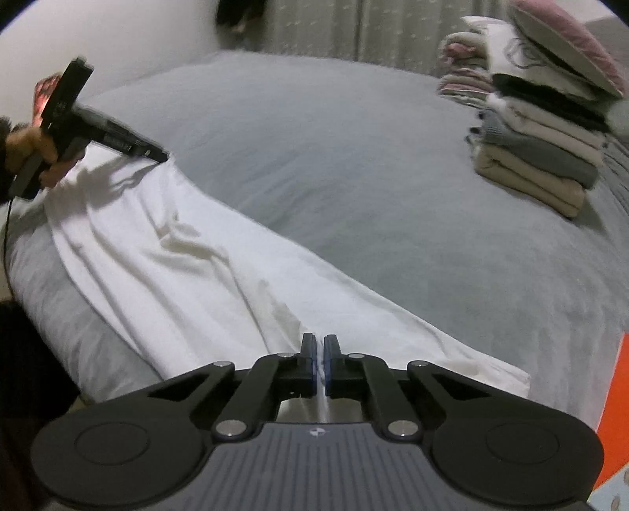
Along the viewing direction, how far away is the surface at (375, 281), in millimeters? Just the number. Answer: 202
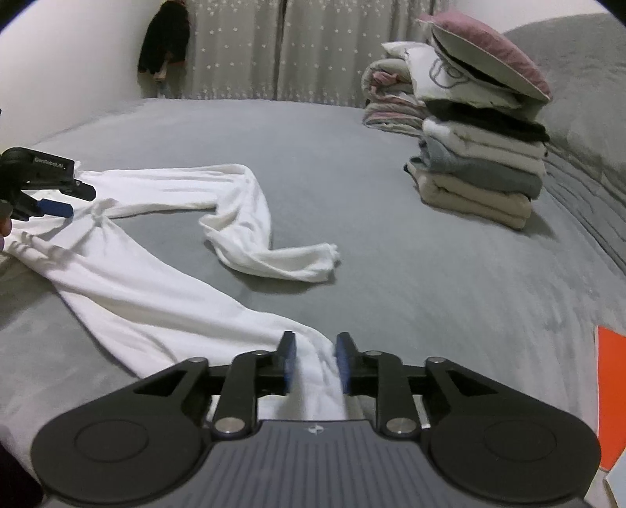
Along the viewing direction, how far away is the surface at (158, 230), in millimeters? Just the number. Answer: 276
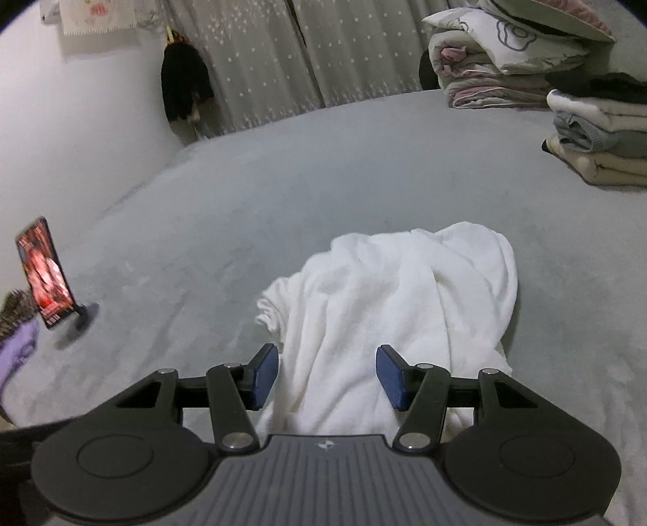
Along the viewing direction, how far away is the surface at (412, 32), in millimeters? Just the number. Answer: 1671
